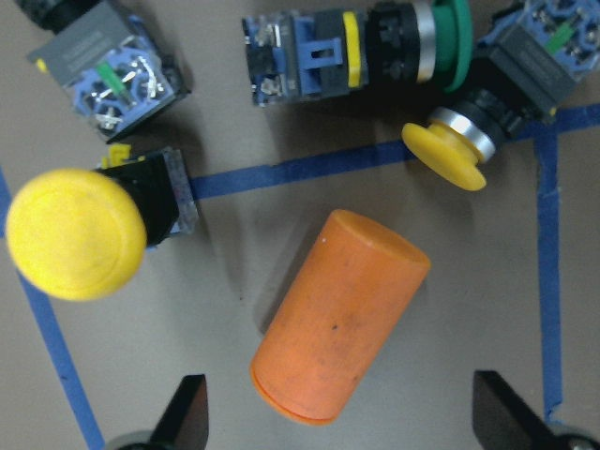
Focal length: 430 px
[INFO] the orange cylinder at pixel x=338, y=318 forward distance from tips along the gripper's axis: 0.008 m
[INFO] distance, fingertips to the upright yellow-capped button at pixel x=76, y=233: 0.102 m
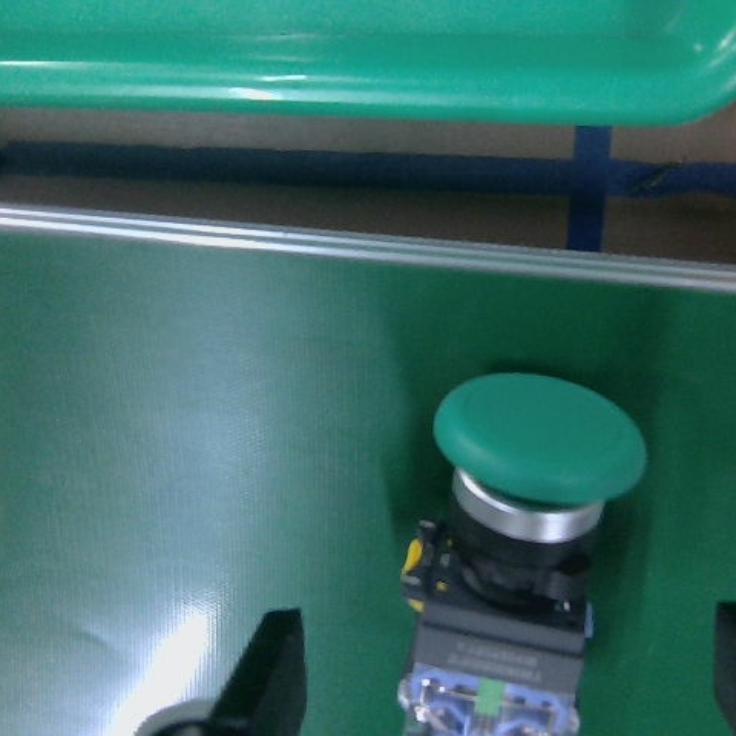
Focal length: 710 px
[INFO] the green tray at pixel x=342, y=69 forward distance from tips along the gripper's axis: 0.025 m
